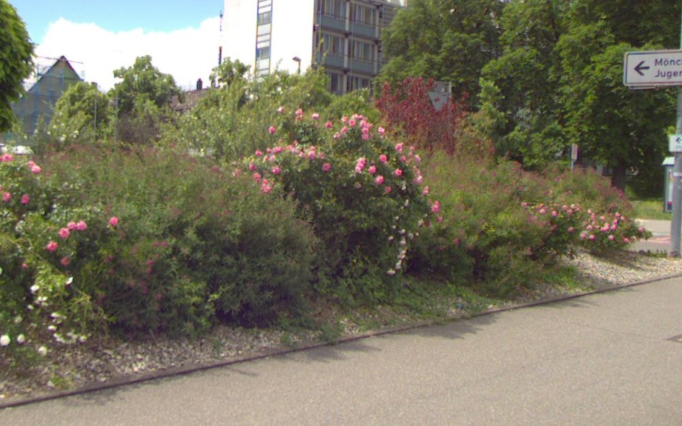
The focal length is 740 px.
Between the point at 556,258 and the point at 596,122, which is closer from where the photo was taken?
the point at 556,258

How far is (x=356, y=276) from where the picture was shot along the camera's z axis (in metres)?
7.61

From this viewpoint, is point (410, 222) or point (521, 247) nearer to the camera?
point (410, 222)

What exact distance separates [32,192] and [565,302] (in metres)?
6.18

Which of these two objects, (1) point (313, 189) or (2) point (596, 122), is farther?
(2) point (596, 122)

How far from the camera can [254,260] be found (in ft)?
19.6

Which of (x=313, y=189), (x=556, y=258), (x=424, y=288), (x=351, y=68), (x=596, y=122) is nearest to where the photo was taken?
(x=313, y=189)

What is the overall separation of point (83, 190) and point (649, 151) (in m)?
44.7

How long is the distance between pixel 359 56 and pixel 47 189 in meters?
60.2

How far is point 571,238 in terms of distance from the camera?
12.8 metres

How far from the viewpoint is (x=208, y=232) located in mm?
5910

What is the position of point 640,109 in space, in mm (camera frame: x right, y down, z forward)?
(14802, -5098, 39967)

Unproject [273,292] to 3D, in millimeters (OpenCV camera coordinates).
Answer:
(-582, 649, 6281)

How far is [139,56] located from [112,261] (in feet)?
180

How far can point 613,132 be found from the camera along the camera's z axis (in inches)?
1653

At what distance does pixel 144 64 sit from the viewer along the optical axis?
5684 cm

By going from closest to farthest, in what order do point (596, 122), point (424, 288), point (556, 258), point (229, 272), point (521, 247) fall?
point (229, 272), point (424, 288), point (521, 247), point (556, 258), point (596, 122)

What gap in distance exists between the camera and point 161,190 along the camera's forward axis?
6360mm

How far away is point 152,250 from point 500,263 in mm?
4863

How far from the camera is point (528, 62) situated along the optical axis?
1785 inches

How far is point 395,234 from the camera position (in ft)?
24.9

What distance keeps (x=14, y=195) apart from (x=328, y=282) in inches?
121

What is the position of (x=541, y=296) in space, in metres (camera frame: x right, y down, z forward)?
(2.26, 0.92, 9.01)
